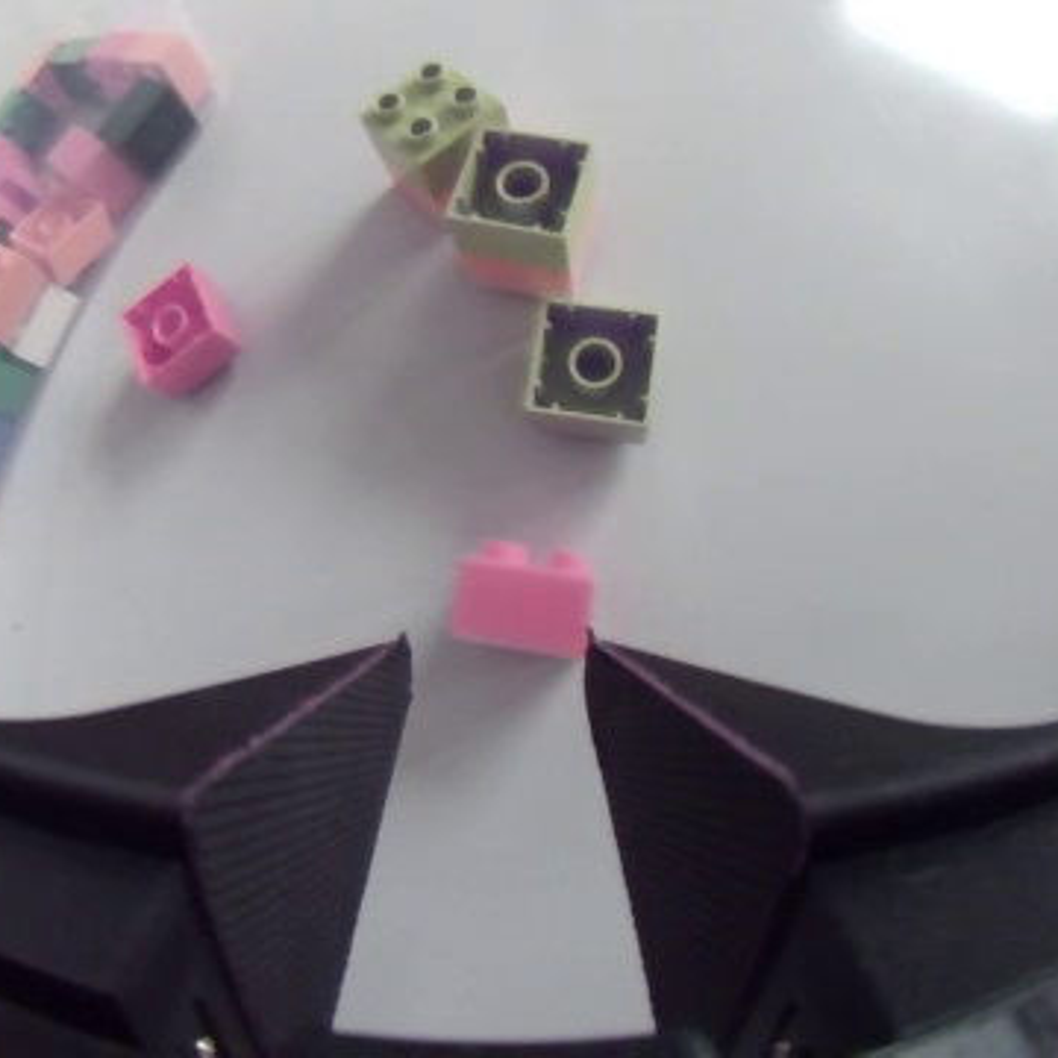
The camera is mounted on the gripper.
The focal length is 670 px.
Q1. Test: the pink brick near (518, 606) width greater than 8 millimetres? Answer in JSON.
A1. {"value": true}

Q2. Could you tell me how long the pink brick near (518, 606) is in the real world, in millimetres? Answer in JSON.
A2. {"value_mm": 31}

